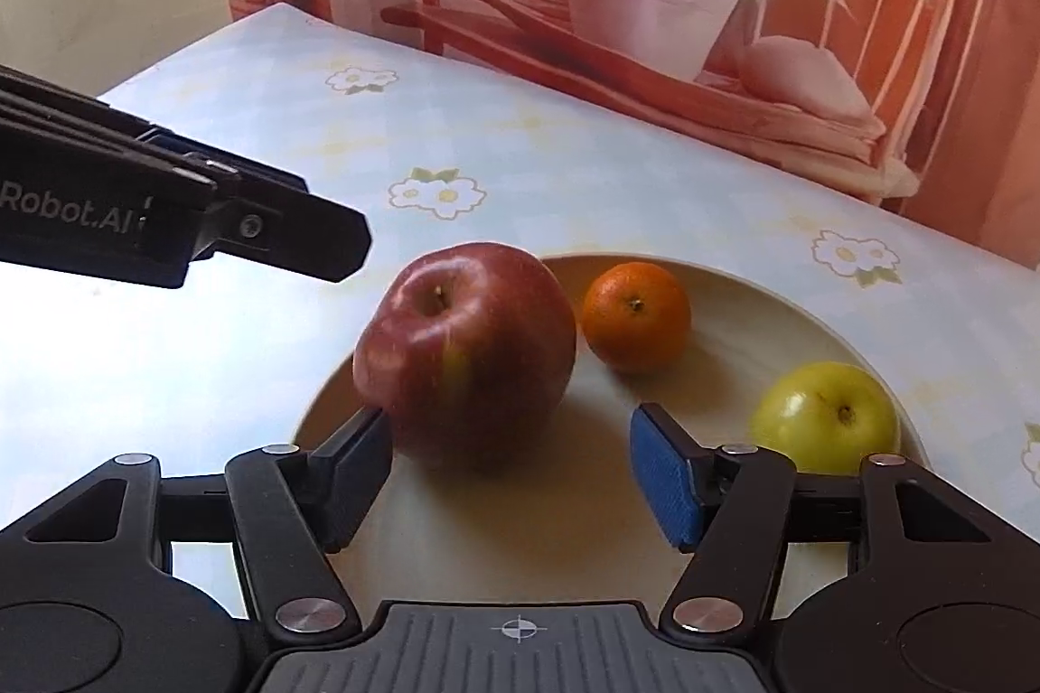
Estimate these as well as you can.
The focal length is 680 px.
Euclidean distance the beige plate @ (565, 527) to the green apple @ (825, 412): 9 cm
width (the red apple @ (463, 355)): 6 cm
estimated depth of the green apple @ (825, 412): 18 cm
